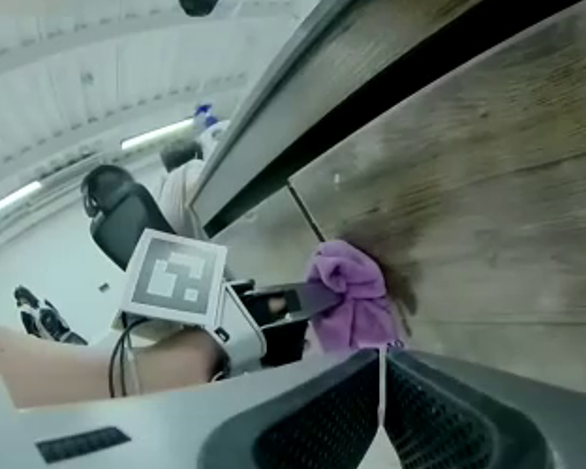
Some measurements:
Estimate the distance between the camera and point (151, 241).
21.6 cm
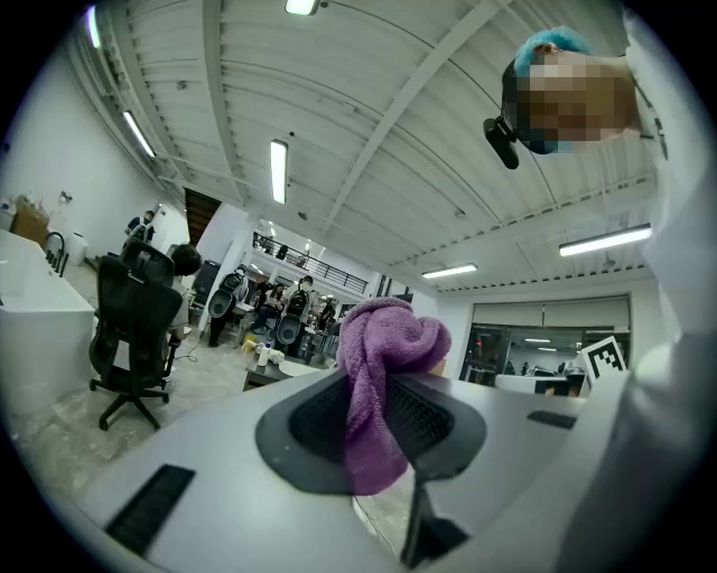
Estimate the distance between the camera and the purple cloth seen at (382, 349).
8.9 cm
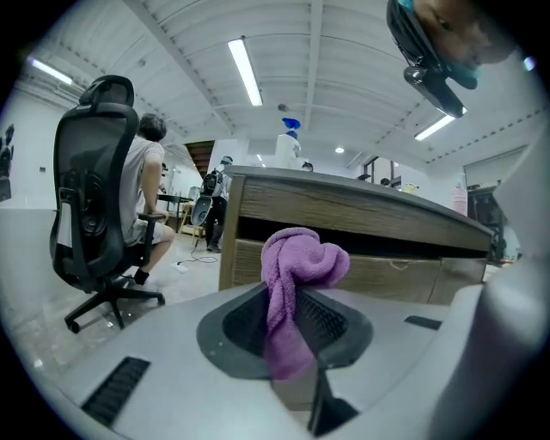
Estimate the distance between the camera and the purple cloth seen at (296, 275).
9.2 cm
